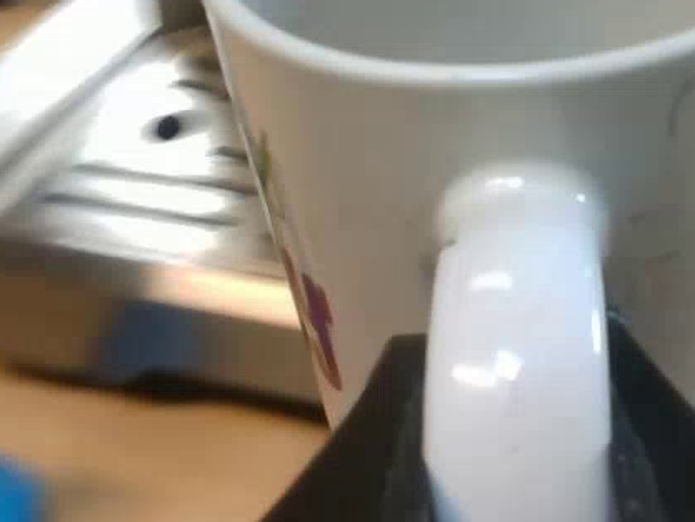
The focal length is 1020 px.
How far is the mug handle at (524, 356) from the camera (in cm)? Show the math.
Actual size ≈ 1.6 cm
Opposite edges: (427, 356), (607, 356)
Size in the image = 607 - 427 = 180 px
Distance from the camera = focal length · actual size / size in the image = 1020 · 1.6 / 180 = 9.1 cm
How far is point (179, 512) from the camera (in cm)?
31.1
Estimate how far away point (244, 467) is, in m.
0.322
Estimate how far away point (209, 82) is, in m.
0.392
